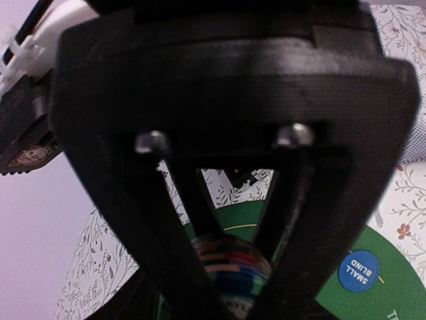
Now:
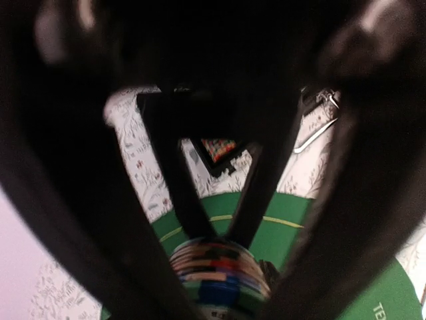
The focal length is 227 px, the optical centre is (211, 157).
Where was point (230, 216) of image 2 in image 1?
[254, 224]
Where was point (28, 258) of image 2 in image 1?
[55, 264]
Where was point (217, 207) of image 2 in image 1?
[239, 215]
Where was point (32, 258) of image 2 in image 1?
[60, 264]
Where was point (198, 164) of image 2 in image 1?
[221, 175]
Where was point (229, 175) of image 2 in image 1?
[250, 185]
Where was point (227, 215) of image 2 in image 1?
[250, 224]
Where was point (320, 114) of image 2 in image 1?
hidden
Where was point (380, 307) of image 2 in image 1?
[394, 313]
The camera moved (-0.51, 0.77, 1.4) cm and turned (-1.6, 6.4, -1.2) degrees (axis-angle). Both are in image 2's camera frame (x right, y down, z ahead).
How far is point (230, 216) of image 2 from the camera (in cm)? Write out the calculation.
In image 1: (254, 224)
Lens distortion: small
Without the rotation = (254, 224) rotated by (1.6, -6.4, 1.2) degrees = (227, 217)
Parallax in x = 227 - 230 = -3 px, too small to triangulate
Depth by eye: about 29.1 cm
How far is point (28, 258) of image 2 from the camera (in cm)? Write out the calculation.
In image 1: (55, 264)
Lens distortion: too large to triangulate
Depth by eye: about 42.4 cm
